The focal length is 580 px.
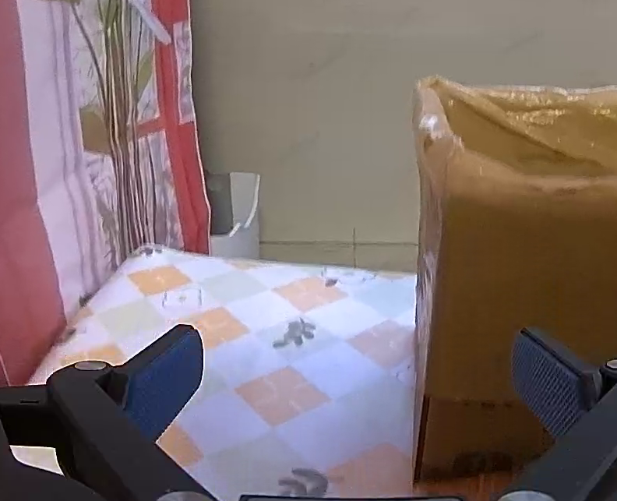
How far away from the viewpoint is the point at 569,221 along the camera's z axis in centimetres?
23.6

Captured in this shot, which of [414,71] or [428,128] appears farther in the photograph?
[414,71]

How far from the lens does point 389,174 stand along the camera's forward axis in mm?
1565

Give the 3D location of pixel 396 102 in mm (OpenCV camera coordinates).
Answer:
(227, -385, 1471)

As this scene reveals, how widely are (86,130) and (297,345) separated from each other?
0.312 meters

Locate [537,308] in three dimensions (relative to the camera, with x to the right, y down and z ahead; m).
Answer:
(0.108, 0.029, 0.261)

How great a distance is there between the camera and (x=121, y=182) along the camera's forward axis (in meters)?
0.659

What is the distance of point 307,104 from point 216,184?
1.283ft

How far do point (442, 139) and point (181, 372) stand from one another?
18.4 centimetres

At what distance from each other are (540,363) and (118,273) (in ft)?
1.843

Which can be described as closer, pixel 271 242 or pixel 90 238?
pixel 90 238

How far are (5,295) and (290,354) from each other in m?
0.256

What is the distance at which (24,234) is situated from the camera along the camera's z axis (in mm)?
487

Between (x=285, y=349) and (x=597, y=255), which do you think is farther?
(x=285, y=349)

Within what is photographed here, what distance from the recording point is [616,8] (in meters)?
1.299

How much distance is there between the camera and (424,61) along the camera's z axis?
4.648ft

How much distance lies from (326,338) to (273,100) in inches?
42.85

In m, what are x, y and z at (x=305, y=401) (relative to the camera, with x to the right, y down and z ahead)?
(-0.003, 0.116, 0.436)

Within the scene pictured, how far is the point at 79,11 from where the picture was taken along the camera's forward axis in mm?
519

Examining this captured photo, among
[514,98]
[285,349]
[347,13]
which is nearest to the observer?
[514,98]

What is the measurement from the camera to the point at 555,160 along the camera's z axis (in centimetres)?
40.5

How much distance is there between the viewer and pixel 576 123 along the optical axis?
399 mm

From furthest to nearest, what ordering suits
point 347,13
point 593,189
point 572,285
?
point 347,13, point 572,285, point 593,189
